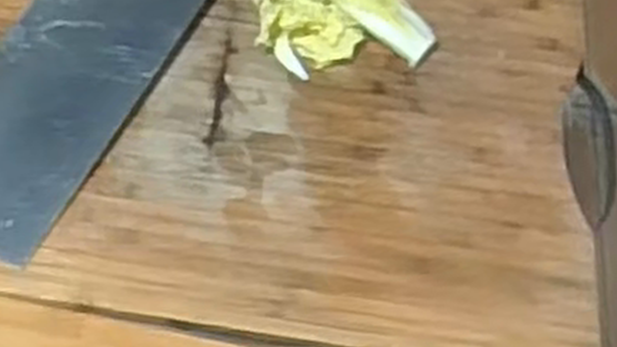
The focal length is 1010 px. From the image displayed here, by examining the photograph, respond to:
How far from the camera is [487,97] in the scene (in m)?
0.614

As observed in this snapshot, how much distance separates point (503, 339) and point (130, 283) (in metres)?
0.195

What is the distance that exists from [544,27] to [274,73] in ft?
0.569

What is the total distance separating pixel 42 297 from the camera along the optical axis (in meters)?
0.505

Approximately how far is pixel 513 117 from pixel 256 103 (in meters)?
0.151

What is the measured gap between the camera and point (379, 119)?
23.56 inches

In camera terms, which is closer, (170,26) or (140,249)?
(140,249)

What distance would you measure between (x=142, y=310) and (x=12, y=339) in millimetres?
67

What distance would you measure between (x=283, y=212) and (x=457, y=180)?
0.336ft

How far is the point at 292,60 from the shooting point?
606mm

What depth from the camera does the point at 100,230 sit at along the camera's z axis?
1.736 feet

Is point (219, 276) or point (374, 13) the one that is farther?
point (374, 13)

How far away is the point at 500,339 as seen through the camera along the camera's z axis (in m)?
0.532

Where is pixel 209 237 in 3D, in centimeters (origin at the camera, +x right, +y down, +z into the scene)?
(-5.3, 3.4, 53.4)

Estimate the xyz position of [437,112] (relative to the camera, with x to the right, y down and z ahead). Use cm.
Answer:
(7.5, -3.6, 60.6)

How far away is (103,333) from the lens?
1.634 ft

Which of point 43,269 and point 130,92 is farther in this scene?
point 130,92

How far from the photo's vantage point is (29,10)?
23.06 inches

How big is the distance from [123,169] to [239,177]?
6.5 cm

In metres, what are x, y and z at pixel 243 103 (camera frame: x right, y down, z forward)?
(-0.038, -0.041, 0.592)

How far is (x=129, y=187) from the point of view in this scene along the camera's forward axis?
0.546 m
